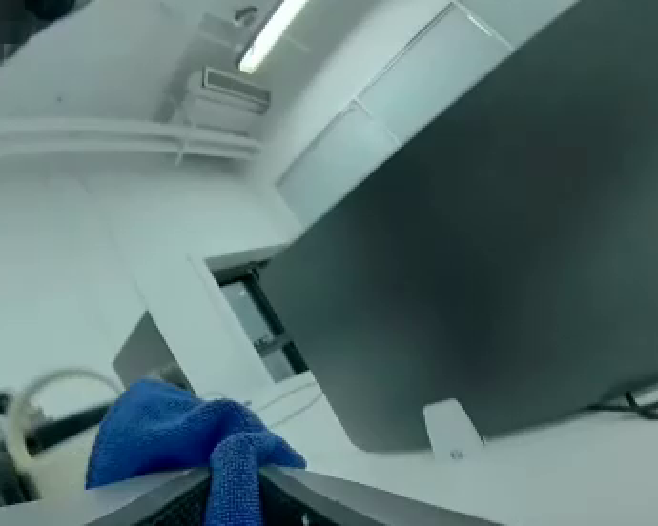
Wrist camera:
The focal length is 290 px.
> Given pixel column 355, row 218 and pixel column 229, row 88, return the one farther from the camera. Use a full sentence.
Checking pixel column 355, row 218 against pixel column 229, row 88, the farther from the camera turns out to be pixel column 229, row 88.
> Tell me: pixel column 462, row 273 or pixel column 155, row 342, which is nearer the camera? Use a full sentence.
Of pixel column 462, row 273 and pixel column 155, row 342, nearest the camera position is pixel column 462, row 273.
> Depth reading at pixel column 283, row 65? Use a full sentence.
Measured from the camera, pixel column 283, row 65 is 272.7cm away.
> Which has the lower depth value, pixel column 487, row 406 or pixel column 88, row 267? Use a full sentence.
Of pixel column 487, row 406 and pixel column 88, row 267, the shallower in depth is pixel column 487, row 406.
